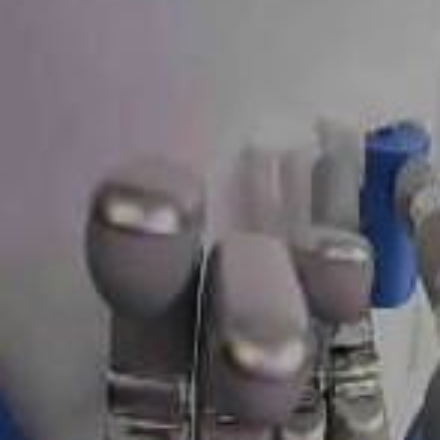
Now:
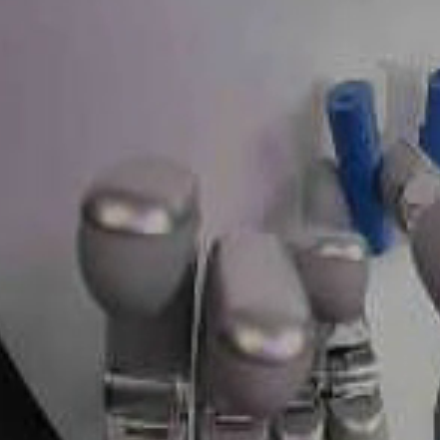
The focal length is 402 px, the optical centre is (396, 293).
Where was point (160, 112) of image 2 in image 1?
[77, 195]
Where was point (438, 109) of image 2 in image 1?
[376, 170]
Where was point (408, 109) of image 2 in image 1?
[351, 169]
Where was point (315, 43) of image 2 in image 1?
[245, 109]
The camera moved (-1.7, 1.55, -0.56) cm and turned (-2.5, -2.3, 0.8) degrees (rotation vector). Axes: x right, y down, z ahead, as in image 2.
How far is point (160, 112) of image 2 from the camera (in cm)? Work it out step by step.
Match in image 1: (77, 195)
Lens distortion: too large to triangulate
Depth by eye ≈ 9.2 cm
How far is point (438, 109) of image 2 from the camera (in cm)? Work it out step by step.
Match in image 1: (376, 170)
Lens distortion: too large to triangulate
Depth by eye ≈ 14.9 cm
